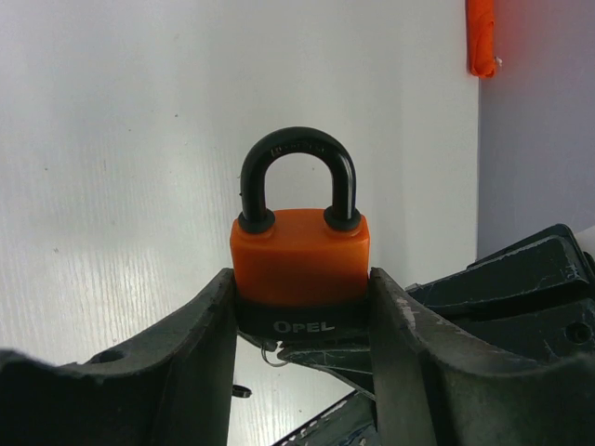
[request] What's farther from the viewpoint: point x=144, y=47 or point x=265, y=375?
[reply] point x=265, y=375
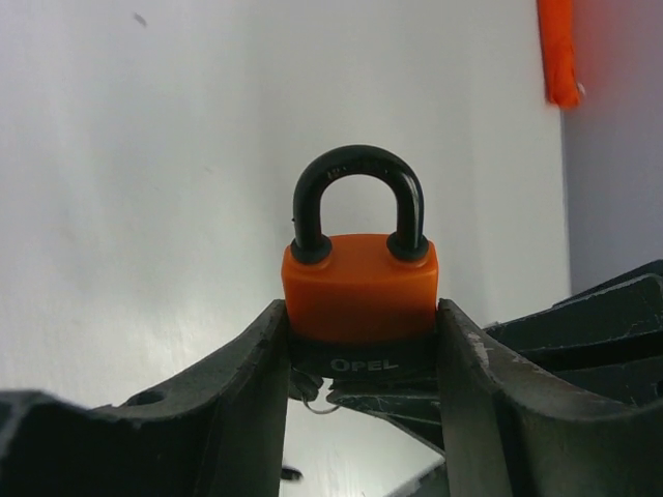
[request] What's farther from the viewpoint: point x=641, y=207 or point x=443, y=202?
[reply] point x=641, y=207
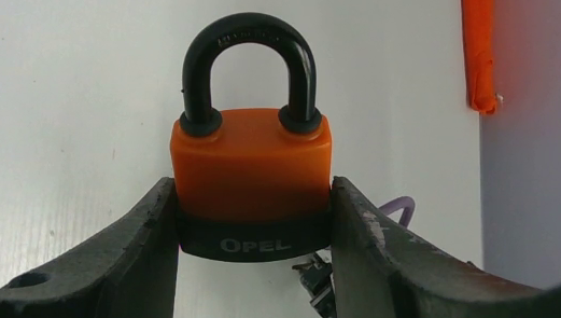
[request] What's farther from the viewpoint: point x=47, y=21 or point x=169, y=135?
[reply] point x=169, y=135
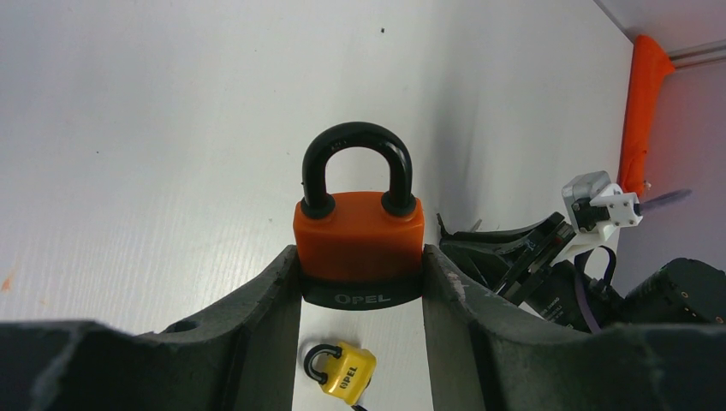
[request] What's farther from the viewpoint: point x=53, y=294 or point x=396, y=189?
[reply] point x=53, y=294
